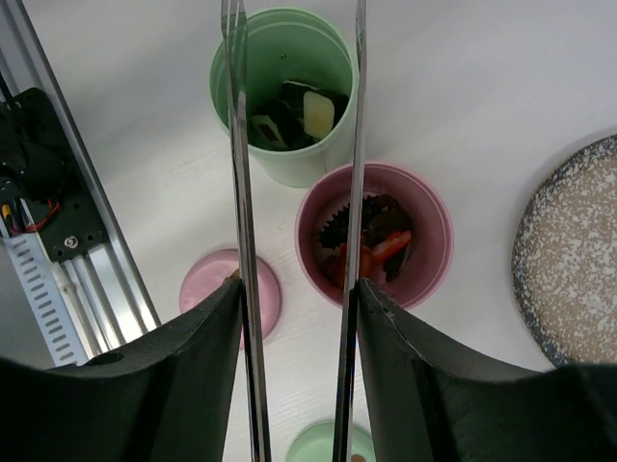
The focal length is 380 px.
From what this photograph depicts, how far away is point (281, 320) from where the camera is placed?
16.03 inches

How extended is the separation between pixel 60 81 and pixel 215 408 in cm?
48.4

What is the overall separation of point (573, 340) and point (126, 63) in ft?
1.85

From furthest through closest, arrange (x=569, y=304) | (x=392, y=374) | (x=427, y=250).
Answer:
(x=569, y=304), (x=427, y=250), (x=392, y=374)

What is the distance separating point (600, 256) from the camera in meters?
0.37

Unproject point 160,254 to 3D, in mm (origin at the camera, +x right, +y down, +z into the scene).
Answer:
(-165, 23, 421)

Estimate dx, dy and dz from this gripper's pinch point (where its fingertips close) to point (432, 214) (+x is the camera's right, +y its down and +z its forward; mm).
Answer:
(94, -35, 126)

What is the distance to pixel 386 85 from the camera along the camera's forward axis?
0.40 metres

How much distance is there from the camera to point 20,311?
1.417ft

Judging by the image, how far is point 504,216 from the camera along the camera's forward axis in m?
0.39

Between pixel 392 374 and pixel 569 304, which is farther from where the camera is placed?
pixel 569 304

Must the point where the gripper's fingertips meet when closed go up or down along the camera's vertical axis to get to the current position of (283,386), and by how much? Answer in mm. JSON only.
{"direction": "down", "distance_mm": 144}

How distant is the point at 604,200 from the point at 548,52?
164 mm

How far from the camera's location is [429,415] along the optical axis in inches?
2.45

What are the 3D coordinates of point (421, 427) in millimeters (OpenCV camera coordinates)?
(20, 34, 66)

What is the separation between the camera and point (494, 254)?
389mm

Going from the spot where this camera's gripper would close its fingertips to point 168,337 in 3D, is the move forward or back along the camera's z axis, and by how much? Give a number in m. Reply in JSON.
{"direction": "back", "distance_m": 0.062}

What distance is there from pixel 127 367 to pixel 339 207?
335 mm

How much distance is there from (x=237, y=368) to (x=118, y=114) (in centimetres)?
31.7

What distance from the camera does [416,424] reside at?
0.07m

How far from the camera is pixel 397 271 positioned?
0.38 metres

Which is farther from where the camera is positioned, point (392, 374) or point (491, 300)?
point (491, 300)

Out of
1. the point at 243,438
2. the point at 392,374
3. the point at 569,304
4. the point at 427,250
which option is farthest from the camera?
the point at 243,438

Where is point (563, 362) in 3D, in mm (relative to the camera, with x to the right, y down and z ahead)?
(250, 126, 365)

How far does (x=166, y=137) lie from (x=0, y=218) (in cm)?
22.1

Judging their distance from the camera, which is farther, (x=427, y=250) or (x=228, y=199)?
(x=228, y=199)

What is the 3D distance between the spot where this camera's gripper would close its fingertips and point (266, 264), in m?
0.27
